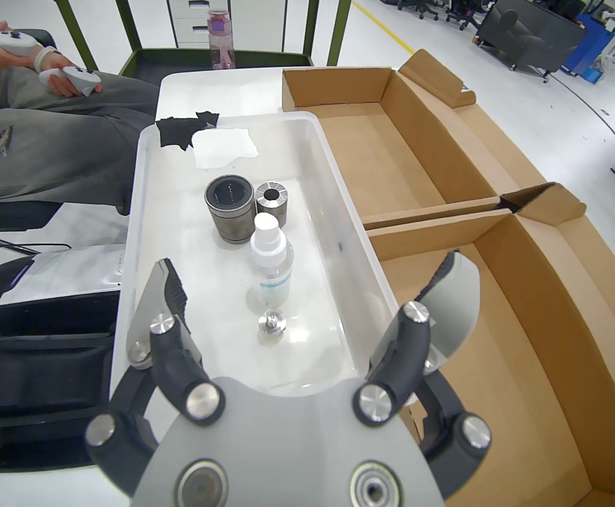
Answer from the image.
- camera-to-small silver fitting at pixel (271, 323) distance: 0.241 m.
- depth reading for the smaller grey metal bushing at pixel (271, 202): 0.264 m.
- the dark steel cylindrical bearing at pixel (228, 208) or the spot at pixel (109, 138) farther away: The spot at pixel (109, 138).
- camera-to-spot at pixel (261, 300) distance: 0.258 m.
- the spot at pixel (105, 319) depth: 0.530 m.
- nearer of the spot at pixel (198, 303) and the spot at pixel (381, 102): The spot at pixel (198, 303).
